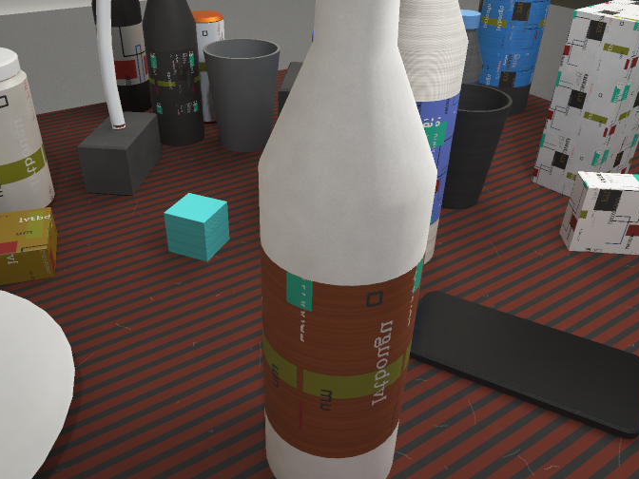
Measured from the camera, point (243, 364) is 40.8 cm away.
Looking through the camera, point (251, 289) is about 47.9 cm away.
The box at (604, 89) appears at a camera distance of 56.5 cm.
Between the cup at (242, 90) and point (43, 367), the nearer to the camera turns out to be point (43, 367).
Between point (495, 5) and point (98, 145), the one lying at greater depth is point (495, 5).
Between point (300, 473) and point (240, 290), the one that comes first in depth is point (300, 473).
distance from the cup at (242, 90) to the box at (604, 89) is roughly 36.6 cm
